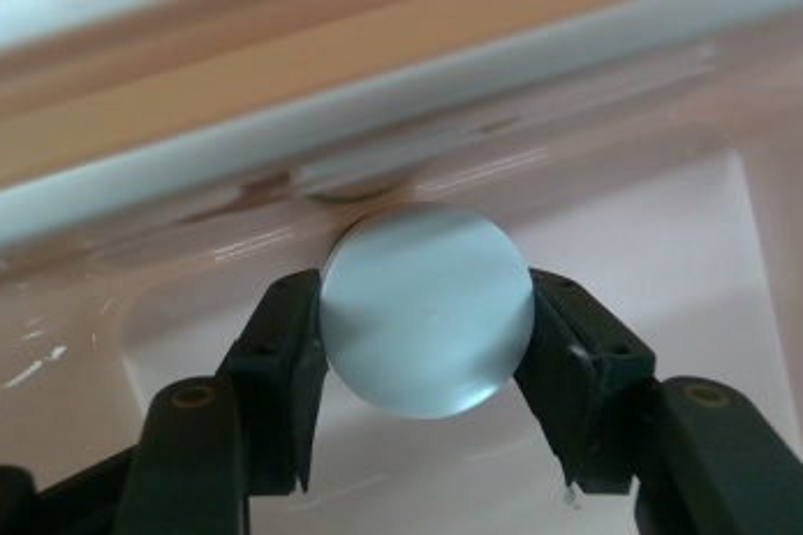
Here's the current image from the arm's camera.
To grasp the pale round disc at x=424, y=318, the gripper must open about 1.5 inches.
